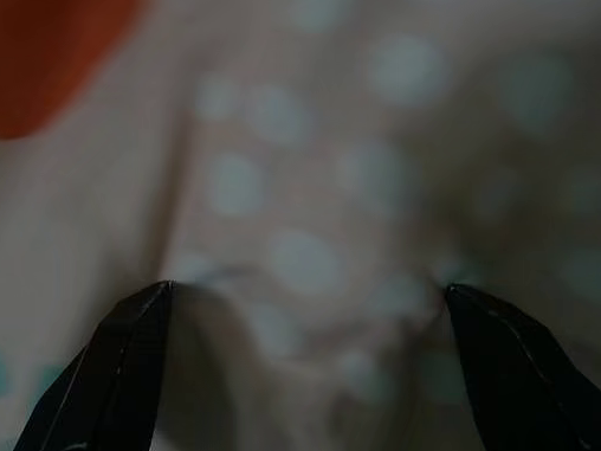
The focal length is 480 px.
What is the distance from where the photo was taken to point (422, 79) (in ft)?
0.30

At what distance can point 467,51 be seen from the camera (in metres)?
0.09

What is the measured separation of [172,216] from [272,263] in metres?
0.03

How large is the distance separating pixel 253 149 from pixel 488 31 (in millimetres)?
49

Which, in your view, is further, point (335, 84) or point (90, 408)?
point (335, 84)

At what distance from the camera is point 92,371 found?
0.07 m

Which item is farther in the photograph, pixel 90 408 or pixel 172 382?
pixel 172 382

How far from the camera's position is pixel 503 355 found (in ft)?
0.29

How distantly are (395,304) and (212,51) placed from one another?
6.5 cm

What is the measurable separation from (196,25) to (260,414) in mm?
82

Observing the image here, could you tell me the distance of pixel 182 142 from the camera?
0.335ft

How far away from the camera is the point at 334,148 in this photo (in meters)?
0.10

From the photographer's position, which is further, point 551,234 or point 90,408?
point 551,234

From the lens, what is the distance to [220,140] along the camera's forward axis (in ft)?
0.33

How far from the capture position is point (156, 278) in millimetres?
106

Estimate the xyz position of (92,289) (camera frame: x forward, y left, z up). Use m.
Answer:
(0.105, 0.047, -0.014)

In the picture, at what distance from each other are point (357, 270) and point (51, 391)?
0.06 metres

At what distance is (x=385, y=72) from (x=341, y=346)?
5.7 centimetres

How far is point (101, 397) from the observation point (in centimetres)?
7.0

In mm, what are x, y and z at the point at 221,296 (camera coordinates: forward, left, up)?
(102, 17, -15)

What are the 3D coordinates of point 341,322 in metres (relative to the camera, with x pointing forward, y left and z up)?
(0.108, -0.009, -0.022)
